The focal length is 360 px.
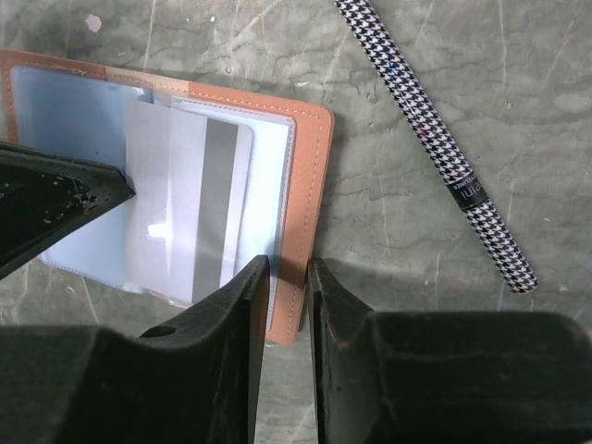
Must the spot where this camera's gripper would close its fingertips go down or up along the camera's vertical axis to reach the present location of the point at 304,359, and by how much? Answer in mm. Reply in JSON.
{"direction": "down", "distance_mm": 49}

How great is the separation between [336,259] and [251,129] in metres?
0.062

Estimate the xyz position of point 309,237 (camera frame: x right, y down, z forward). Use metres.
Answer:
(0.003, 0.007, 0.145)

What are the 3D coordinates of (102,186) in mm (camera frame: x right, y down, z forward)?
(-82, -13, 147)

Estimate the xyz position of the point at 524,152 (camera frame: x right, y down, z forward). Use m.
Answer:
(0.072, -0.022, 0.118)

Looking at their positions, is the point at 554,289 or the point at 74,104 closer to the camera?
the point at 554,289

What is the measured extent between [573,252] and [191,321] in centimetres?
12.5

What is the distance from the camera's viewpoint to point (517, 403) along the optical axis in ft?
0.095

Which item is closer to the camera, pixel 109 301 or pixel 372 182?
pixel 372 182

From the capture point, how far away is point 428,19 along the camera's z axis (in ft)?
0.375

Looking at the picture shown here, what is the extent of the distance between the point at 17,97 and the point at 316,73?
0.459 feet

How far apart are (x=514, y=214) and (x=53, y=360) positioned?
13.4 cm

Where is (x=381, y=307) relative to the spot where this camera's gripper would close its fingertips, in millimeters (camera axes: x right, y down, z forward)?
(36, 20, 2)

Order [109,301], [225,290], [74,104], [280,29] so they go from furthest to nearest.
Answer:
[109,301]
[74,104]
[280,29]
[225,290]

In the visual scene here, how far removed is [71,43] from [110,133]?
0.140 ft

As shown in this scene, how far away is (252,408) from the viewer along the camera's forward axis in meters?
0.097

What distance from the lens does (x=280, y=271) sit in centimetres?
15.3

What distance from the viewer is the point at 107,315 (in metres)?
0.203

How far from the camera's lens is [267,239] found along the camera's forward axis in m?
0.150

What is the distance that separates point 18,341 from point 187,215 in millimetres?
125

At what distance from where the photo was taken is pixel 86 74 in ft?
0.502

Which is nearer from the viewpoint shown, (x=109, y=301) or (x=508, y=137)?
(x=508, y=137)

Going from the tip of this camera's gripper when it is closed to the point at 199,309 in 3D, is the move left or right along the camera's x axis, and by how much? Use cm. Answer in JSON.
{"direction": "left", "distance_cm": 2.3}

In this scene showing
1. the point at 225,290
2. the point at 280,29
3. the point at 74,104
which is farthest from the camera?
the point at 74,104

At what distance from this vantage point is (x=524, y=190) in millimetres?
122

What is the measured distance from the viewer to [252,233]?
0.151m

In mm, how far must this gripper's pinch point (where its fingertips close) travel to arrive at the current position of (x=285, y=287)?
14
